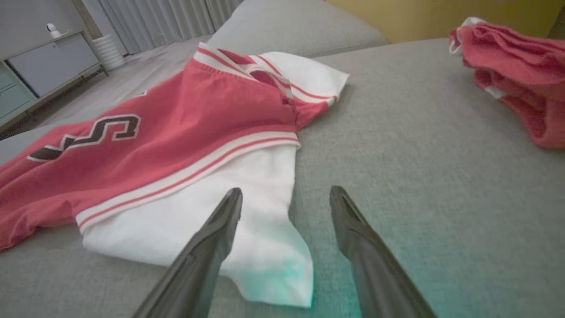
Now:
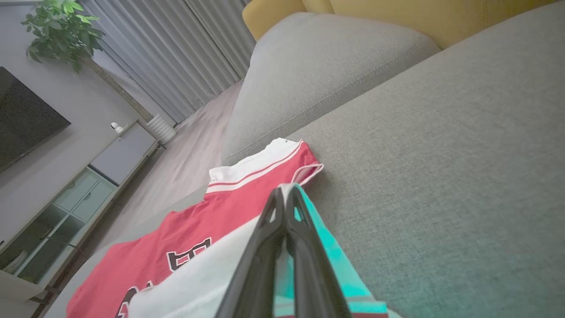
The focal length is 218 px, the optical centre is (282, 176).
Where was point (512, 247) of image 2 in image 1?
[373, 120]
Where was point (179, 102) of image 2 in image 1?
[138, 31]
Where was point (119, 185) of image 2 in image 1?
[39, 97]
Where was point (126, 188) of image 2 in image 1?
[48, 104]
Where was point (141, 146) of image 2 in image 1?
[79, 63]
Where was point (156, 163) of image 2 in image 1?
[91, 87]
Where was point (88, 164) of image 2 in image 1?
[5, 59]
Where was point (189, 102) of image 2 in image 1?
[150, 35]
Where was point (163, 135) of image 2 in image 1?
[109, 60]
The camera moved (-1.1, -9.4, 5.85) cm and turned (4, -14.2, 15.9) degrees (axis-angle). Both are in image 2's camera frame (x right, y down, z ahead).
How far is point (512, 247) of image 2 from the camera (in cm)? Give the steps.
In image 1: (373, 120)
Lens distortion: too large to triangulate
Estimated depth ≈ 10.3 cm
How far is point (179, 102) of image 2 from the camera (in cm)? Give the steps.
In image 1: (138, 31)
Lens distortion: small
With the camera's turn undone = (138, 31) rotated by (-4, 14.2, -15.9) degrees = (183, 99)
Parallax in x = 183 - 179 = 4 px, too small to triangulate
Estimated depth ≈ 355.1 cm
